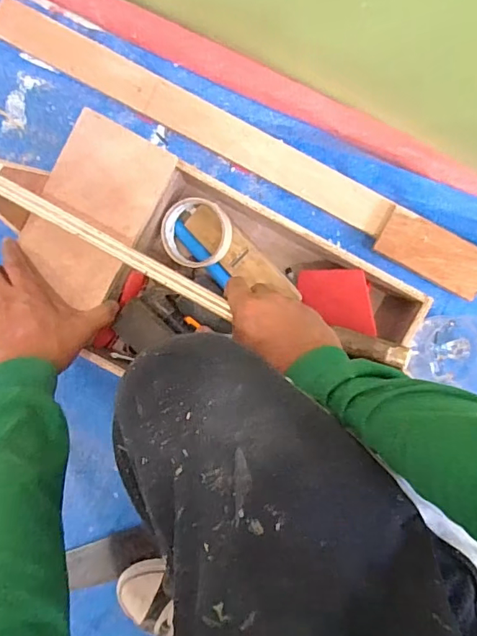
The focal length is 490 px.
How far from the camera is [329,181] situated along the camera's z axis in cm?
66.1

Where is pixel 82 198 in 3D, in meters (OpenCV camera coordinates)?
(-0.178, -0.136, 0.573)

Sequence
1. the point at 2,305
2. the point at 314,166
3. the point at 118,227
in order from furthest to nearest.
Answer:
the point at 314,166 → the point at 118,227 → the point at 2,305

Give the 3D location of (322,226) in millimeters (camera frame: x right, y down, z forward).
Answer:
(116, -127, 679)

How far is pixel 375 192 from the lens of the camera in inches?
25.79

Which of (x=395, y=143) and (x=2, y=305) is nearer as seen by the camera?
(x=2, y=305)

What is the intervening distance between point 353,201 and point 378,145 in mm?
75

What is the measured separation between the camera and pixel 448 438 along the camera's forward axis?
1.012ft

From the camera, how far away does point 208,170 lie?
0.676 metres

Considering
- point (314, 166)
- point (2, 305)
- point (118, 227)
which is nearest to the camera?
point (2, 305)

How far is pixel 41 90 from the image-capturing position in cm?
67.0

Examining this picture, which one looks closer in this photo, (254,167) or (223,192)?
(223,192)

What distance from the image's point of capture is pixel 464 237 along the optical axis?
0.656 meters

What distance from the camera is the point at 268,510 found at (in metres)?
0.331

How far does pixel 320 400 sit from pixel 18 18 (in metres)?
0.621

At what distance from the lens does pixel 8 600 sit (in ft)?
1.074

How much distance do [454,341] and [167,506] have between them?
491mm

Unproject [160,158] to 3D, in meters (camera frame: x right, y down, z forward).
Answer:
(-0.089, -0.183, 0.574)

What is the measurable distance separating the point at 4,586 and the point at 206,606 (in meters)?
0.139

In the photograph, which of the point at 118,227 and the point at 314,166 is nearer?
the point at 118,227

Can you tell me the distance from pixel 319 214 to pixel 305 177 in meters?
0.052

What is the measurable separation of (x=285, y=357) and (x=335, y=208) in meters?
0.300

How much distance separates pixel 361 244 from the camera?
0.675m
